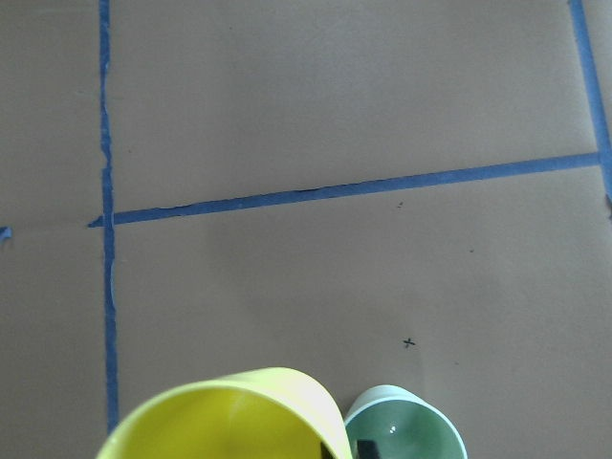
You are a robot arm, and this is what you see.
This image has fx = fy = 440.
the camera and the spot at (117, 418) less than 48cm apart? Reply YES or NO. YES.
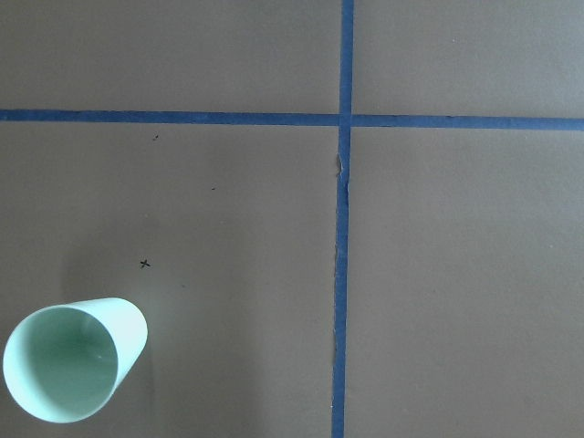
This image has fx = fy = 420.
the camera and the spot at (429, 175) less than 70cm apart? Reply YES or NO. YES.
